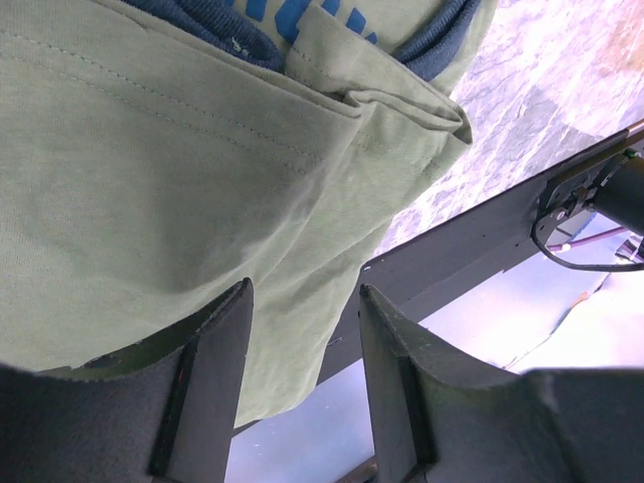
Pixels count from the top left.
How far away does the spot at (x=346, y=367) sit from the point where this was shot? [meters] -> 0.354 m.
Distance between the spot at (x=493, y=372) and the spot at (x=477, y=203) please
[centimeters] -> 26.1 cm.
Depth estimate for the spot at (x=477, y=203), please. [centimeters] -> 30.7 cm.
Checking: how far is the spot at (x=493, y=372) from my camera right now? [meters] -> 0.069 m.
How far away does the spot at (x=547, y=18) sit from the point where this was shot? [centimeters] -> 22.1 cm.
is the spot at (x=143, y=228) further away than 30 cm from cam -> No.
